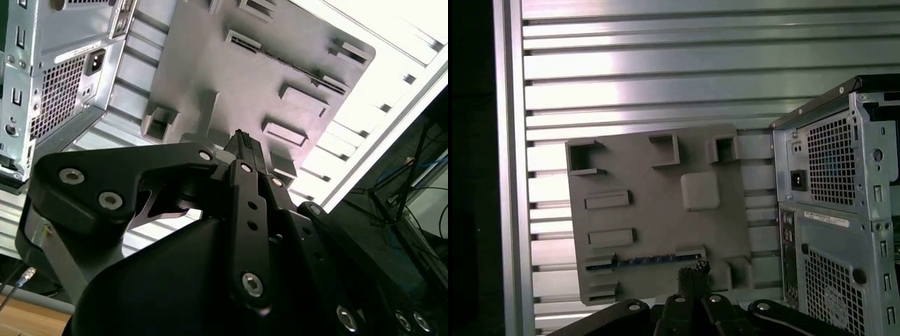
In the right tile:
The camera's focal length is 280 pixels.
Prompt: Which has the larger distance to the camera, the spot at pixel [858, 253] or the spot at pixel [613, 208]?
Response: spot at pixel [613, 208]

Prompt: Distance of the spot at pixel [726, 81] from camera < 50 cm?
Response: yes

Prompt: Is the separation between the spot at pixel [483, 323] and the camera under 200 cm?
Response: yes

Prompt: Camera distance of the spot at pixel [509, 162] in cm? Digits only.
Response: 35.2

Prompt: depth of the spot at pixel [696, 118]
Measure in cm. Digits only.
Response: 35.9

